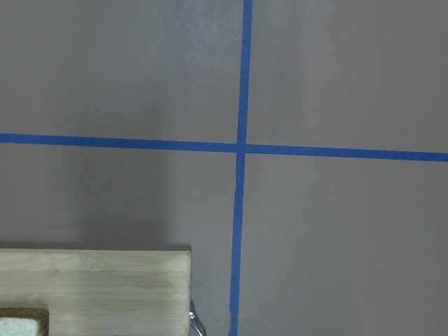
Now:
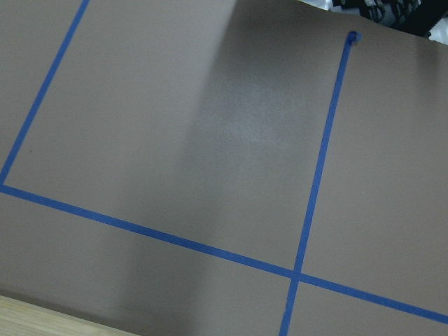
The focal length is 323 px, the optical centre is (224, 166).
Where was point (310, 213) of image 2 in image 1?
[246, 76]
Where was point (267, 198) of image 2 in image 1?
[191, 69]
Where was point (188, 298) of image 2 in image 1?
[127, 198]
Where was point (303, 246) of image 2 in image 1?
[244, 115]
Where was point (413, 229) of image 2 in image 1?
[367, 68]
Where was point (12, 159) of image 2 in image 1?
out of view
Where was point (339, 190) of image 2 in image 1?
[275, 41]
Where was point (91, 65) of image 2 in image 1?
out of view
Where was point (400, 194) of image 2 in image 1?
[348, 30]
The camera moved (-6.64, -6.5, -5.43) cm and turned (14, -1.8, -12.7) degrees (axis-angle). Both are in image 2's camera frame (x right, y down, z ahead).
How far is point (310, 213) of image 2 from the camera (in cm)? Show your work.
Same point in image 1: (246, 76)
Lens distortion: small
Without the rotation = (246, 76) rotated by (-14, 1.8, 12.7) degrees = (265, 164)
Disparity in y = 164 − 213 = -49 px
Pixels from centre = 164 − 166 = -2 px
Depth = (focal length × move down − pixels from centre × move ahead) ÷ disparity = (323 × (-6.5) − (-2) × (-5.43)) ÷ (-49) = (-2099.5 − 10.86) ÷ (-49) = -2110.36 ÷ (-49) = 43.1 cm
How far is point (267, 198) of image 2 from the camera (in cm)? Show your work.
Same point in image 1: (191, 69)
Lens distortion: small
Without the rotation = (191, 69) rotated by (-14, 1.8, 12.7) degrees = (215, 147)
Disparity in x = 215 − 267 = -52 px
Pixels from centre = 215 − 224 = -9 px
Depth = (focal length × move right − pixels from centre × move ahead) ÷ disparity = (323 × (-6.64) − (-9) × (-5.43)) ÷ (-52) = (-2144.72 − 48.87) ÷ (-52) = -2193.59 ÷ (-52) = 42.2 cm
